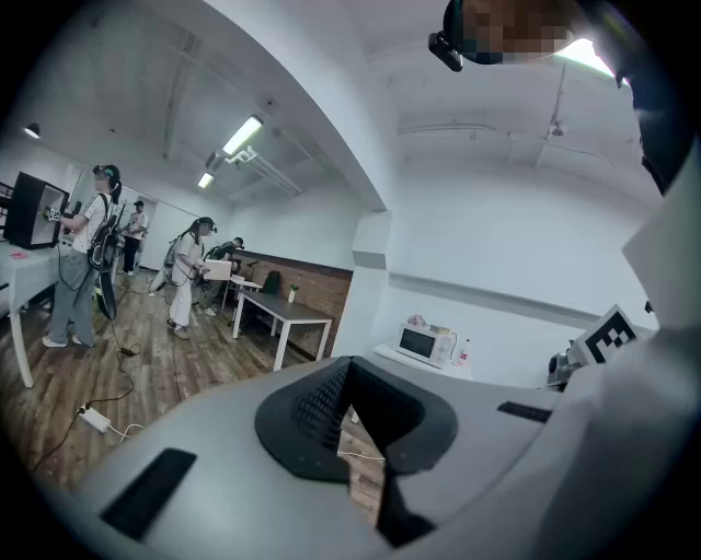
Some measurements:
Prompt: What's the camera depth reading for the point at (259, 142), in m? Just the number.
Response: 2.34

Prompt: I'm checking: the point at (347, 222) further than 5 m from the camera? (Y/N)
Response: N

Prompt: Which is closest to the camera between the point at (382, 228) and the point at (305, 230)?
Response: point at (382, 228)

Prompt: Please tell me the depth of the point at (370, 148) as seen from the camera. Use m. Just the number.
Response: 1.25

